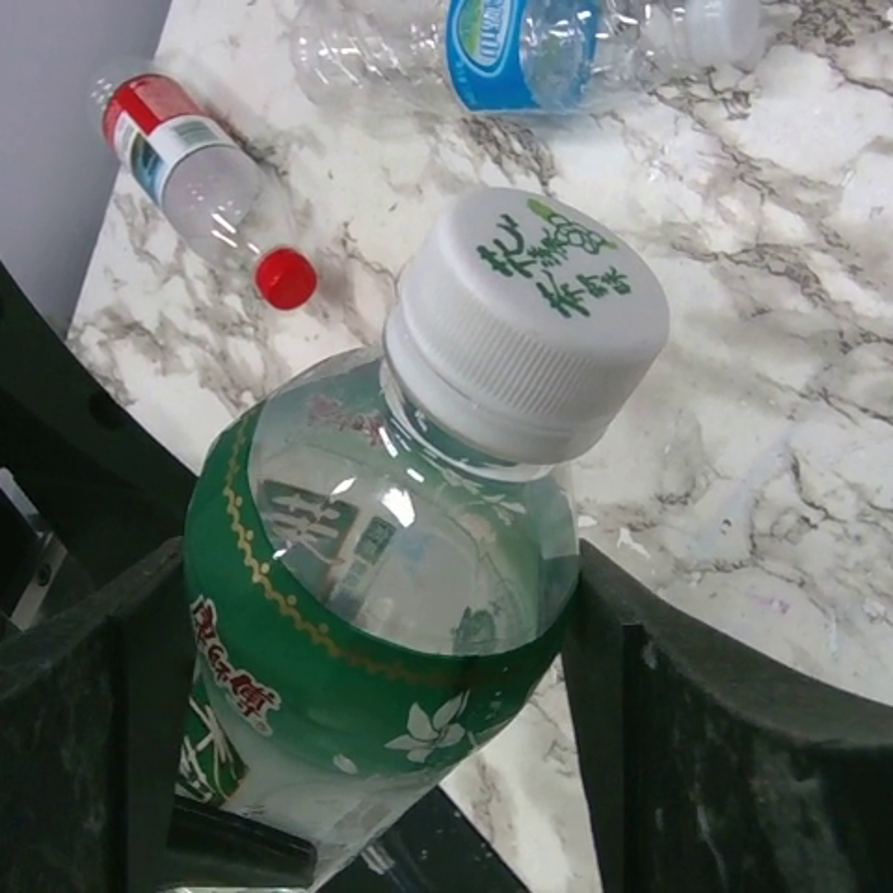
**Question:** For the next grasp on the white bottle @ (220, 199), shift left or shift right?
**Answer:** left

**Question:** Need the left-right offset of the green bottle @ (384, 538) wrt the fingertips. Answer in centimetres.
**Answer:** right by 0.2 cm

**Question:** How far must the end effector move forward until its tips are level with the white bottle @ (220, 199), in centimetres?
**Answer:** 32.8 cm

